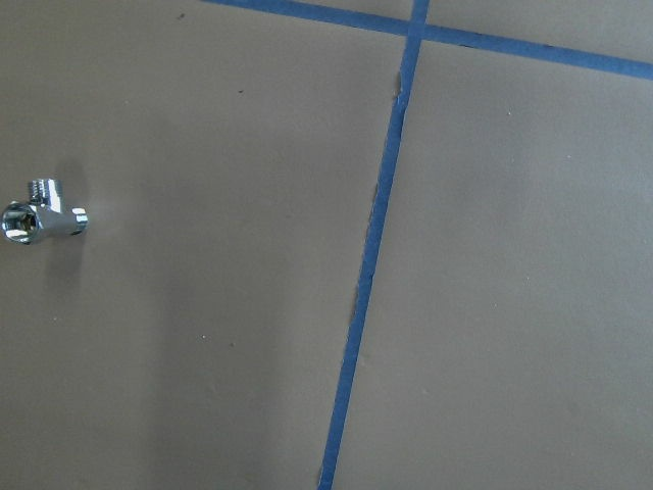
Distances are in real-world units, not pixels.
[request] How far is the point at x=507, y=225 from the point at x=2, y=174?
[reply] about 35.7 cm
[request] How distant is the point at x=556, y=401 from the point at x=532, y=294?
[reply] about 7.8 cm
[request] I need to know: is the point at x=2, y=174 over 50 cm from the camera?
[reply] no
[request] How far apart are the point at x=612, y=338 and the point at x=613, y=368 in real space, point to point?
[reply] about 2.1 cm
